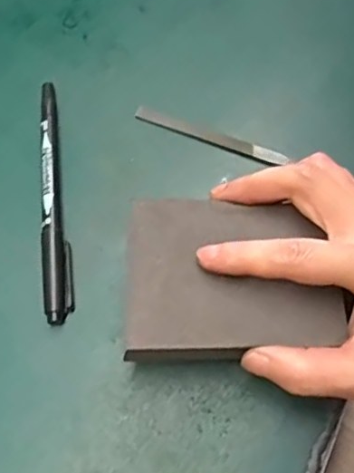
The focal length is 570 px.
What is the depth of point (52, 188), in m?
0.298
